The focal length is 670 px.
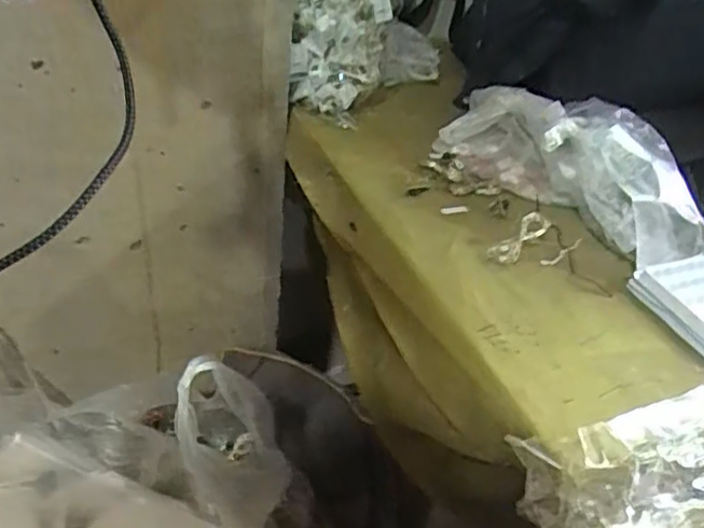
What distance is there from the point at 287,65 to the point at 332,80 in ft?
0.177

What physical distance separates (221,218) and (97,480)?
309 millimetres

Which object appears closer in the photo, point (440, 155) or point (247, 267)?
point (440, 155)

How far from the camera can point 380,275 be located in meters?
0.543

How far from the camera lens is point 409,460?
569 millimetres

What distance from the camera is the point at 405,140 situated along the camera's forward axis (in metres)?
0.700

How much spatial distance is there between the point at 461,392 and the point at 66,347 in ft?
1.617

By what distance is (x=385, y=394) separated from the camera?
0.617m

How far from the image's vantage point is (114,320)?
752mm

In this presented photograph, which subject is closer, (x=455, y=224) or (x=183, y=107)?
(x=455, y=224)

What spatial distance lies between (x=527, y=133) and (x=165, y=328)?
0.462 metres

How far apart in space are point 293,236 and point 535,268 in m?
0.537

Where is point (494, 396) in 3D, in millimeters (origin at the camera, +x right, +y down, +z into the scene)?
(89, 83, 426)

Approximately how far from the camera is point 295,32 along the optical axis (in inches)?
29.44

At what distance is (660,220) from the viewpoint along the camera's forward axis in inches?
21.33

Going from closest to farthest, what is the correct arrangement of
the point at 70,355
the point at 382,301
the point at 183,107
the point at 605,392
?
the point at 605,392 → the point at 382,301 → the point at 183,107 → the point at 70,355

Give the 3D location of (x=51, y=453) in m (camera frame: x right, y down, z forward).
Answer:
(-0.320, 0.201, 0.704)

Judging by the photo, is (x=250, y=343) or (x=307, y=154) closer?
(x=307, y=154)

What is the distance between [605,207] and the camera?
574 millimetres

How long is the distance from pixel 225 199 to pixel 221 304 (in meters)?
0.139

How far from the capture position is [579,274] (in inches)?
21.21

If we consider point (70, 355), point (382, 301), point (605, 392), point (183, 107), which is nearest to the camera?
point (605, 392)

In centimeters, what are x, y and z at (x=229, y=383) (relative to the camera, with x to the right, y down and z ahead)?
(-10.7, 10.4, 58.4)
